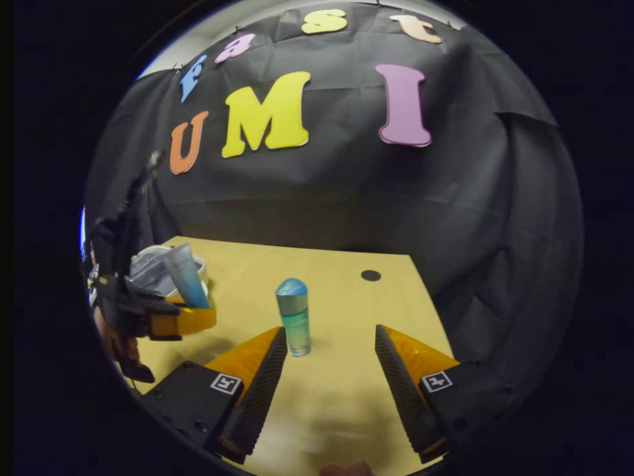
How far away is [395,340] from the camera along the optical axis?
114mm

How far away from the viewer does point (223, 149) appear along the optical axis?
2.411 feet

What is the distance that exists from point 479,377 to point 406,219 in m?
0.696

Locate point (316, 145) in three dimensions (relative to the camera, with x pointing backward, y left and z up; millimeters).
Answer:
(-664, 4, 352)

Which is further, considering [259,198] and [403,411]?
[259,198]

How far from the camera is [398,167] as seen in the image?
25.22 inches

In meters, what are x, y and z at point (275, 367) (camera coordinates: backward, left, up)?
(-0.106, 0.026, -0.086)

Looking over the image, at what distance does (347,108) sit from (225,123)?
0.468 m

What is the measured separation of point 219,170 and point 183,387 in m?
0.869

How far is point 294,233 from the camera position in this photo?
792 mm

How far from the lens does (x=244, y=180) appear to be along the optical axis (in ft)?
2.467

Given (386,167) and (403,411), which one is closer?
(403,411)

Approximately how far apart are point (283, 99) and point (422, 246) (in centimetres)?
78.8

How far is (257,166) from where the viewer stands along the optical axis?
2.385 ft

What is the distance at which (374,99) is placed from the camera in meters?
0.572

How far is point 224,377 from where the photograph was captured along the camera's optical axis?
0.228 feet
